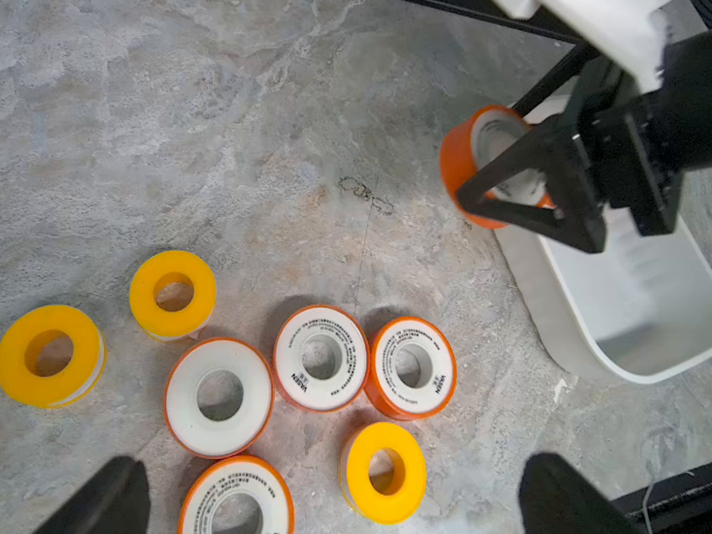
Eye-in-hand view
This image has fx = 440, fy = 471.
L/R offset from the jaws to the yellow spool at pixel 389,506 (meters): right by 0.04
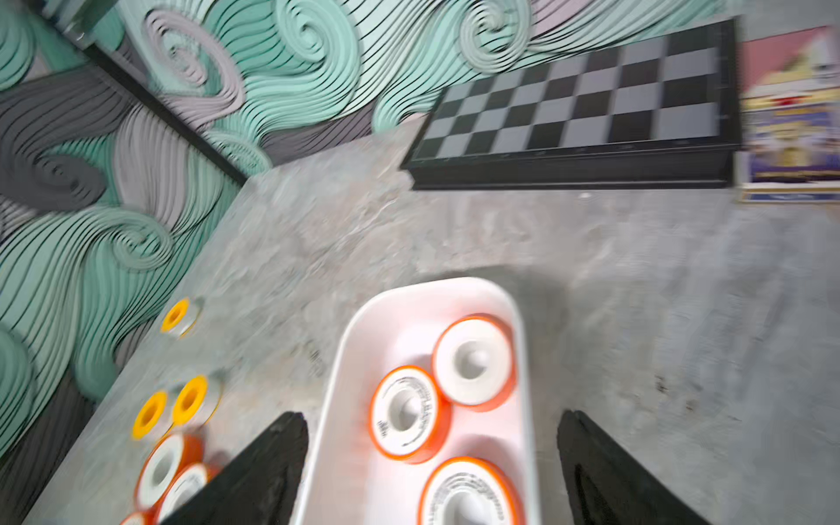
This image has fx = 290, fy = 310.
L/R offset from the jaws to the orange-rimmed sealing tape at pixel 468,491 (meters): right by 0.03
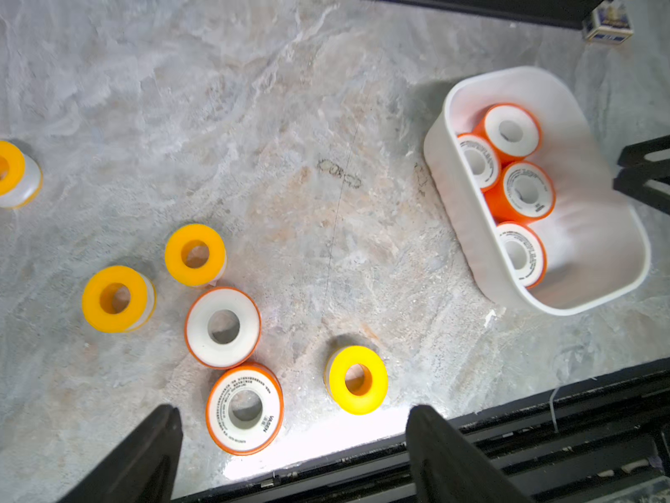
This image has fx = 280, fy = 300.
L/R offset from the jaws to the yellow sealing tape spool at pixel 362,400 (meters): right by 0.07
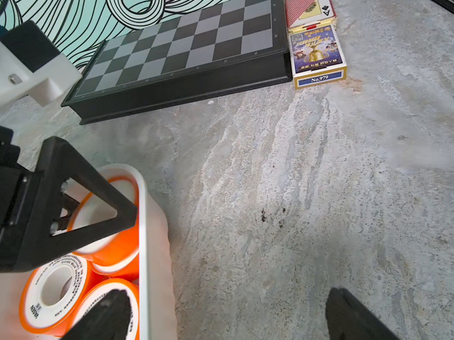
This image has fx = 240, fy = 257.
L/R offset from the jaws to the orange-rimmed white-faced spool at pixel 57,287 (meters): left by 0.15
